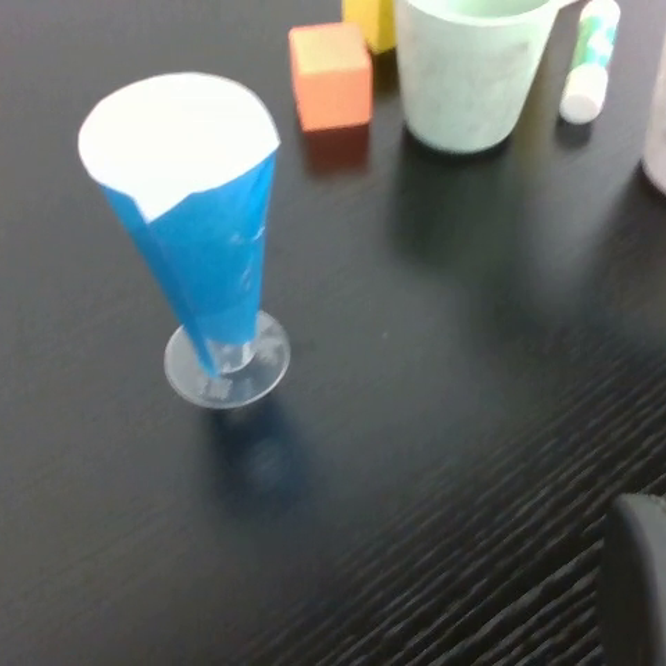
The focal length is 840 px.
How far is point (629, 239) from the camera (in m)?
0.395
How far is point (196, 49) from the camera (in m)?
0.485
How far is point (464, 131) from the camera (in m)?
0.415
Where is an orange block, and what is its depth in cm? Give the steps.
Position in the image: (330, 63)
Opposite edges: (293, 79), (371, 72)
Apparent size = sqrt((371 - 293)^2 + (79 - 72)^2) = 78 px
Physical size: about 3.8 cm
Distance = focal length * physical size / apparent size = 840 * 3.8 / 78 = 40.9 cm
